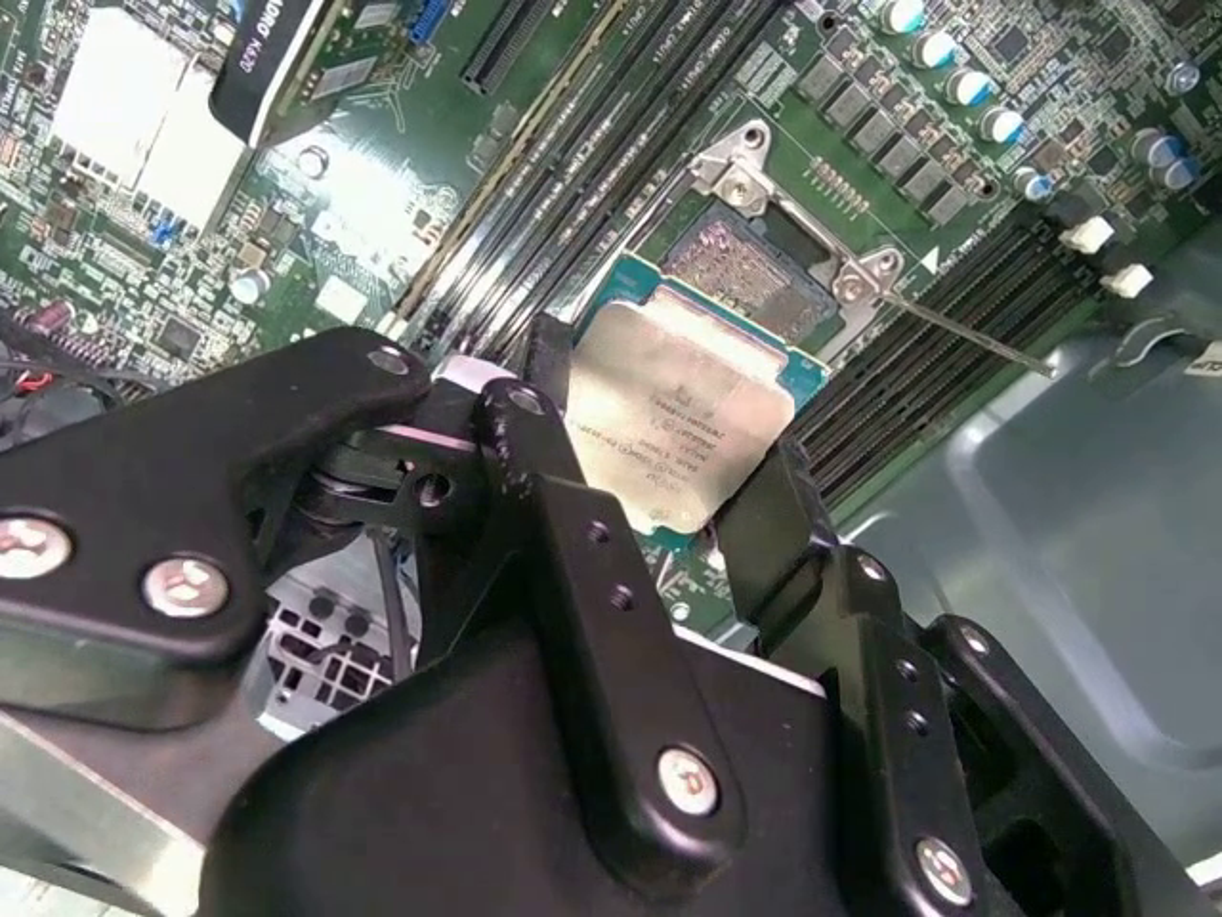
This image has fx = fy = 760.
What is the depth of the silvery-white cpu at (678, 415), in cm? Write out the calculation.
Actual size: about 4.2 cm
Endpoints: (573, 352), (758, 463)
Size in pixels = sqrt((758 - 573)^2 + (463 - 352)^2) = 216 px
Depth = focal length * actual size / size in pixels = 760 * 4.2 / 216 = 14.8 cm
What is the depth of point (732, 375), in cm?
13.8
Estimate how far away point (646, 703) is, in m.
0.07
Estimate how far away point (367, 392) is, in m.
0.10
